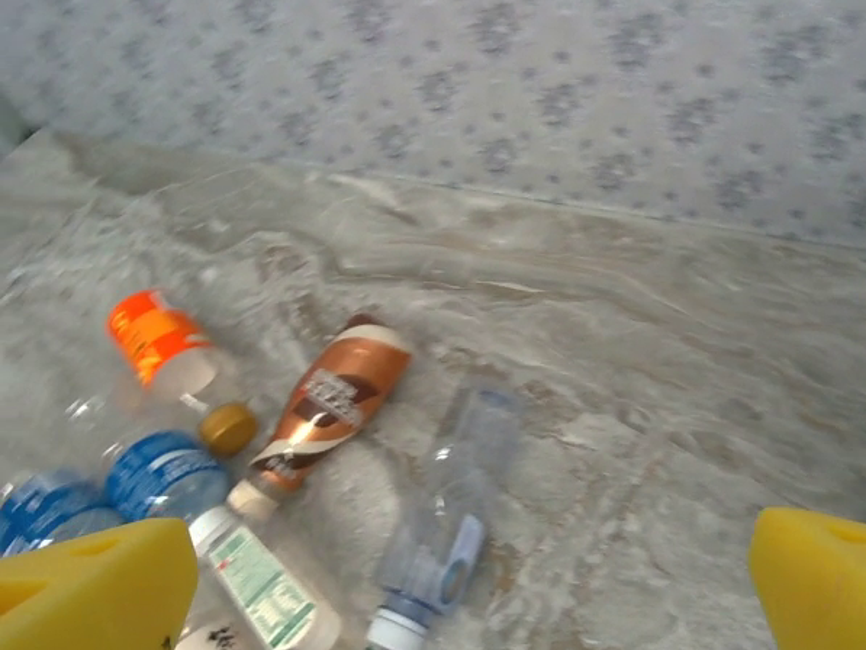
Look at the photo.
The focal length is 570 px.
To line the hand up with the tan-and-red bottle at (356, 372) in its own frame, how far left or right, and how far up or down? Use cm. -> Move 8 cm to the left and 13 cm down.
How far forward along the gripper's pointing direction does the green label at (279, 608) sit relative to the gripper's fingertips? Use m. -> The green label at (279, 608): 0.15 m.
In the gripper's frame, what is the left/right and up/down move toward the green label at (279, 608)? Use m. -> Aligning the claw with the green label at (279, 608) in the gripper's frame takes 0.11 m to the left and 0.21 m down.
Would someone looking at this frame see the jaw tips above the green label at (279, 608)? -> Yes.
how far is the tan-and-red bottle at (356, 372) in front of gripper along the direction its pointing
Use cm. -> Approx. 29 cm.
